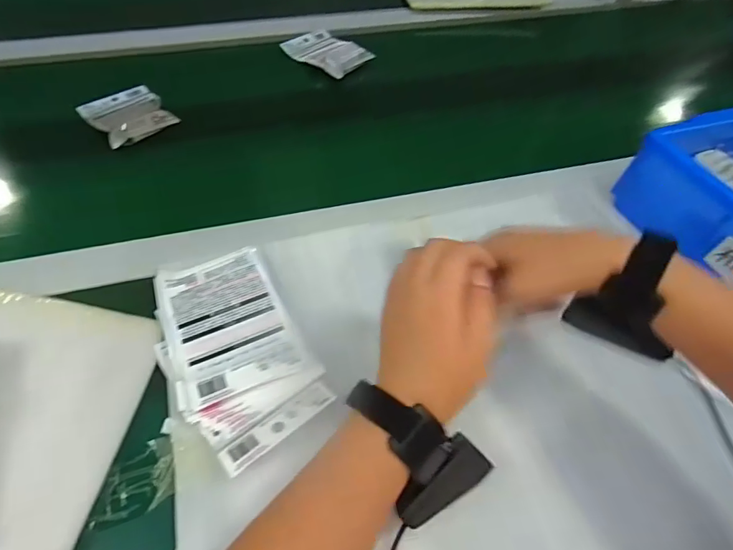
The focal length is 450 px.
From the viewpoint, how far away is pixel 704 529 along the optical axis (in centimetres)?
38.8

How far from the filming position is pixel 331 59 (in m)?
0.683

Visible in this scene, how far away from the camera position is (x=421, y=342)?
1.038 feet

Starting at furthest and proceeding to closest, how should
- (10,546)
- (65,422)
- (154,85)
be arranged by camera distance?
(154,85)
(65,422)
(10,546)

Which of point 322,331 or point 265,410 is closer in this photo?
point 265,410

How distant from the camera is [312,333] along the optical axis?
41.7cm

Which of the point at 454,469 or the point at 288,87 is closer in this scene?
the point at 454,469

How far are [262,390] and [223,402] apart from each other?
31mm

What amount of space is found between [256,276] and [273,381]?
10.3 cm

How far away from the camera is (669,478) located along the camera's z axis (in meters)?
0.403

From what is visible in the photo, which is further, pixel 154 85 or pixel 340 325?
pixel 154 85

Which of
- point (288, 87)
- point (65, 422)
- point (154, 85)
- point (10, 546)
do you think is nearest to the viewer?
point (10, 546)

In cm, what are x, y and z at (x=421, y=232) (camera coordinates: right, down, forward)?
(5.7, -4.9, 51.2)

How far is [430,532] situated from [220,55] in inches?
37.55

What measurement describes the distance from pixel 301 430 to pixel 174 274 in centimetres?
19.2

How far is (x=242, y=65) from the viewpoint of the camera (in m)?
0.958

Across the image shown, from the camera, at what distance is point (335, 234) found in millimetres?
490

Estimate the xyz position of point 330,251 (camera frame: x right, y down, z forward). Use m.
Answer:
(-0.040, -0.026, 0.475)

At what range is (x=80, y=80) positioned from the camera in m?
0.794

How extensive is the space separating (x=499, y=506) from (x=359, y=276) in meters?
0.215

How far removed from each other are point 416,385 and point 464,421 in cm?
10.4

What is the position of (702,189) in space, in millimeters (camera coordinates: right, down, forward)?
(305, -82, 453)

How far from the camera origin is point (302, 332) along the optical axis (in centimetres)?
41.4
